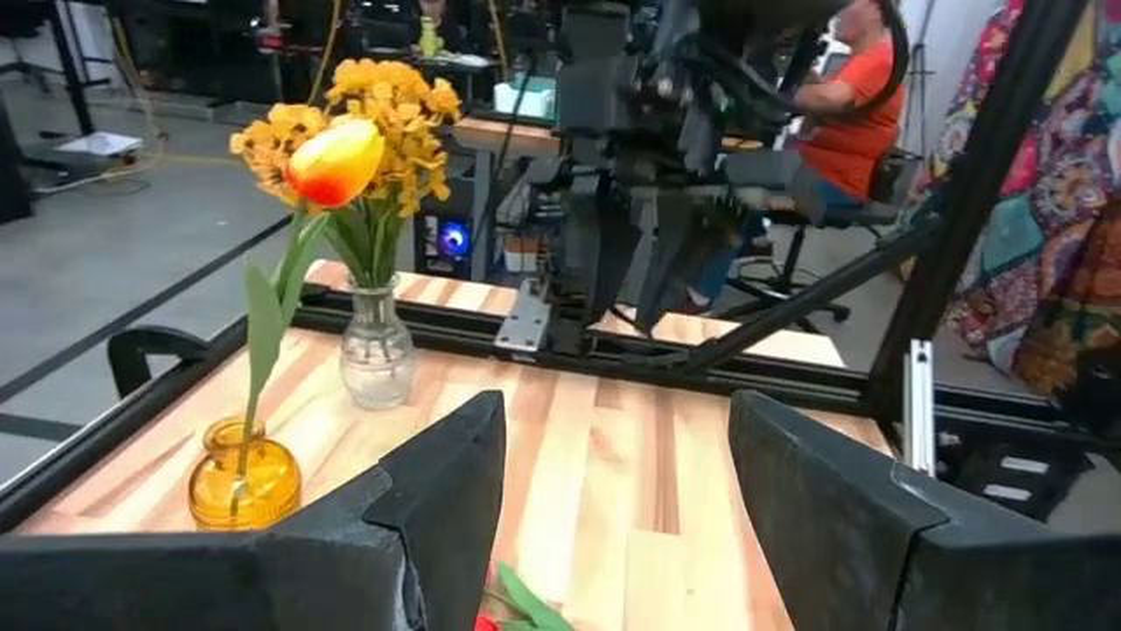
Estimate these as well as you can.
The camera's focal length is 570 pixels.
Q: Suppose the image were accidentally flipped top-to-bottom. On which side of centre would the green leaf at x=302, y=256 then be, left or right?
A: left
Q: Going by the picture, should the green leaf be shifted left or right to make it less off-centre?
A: right
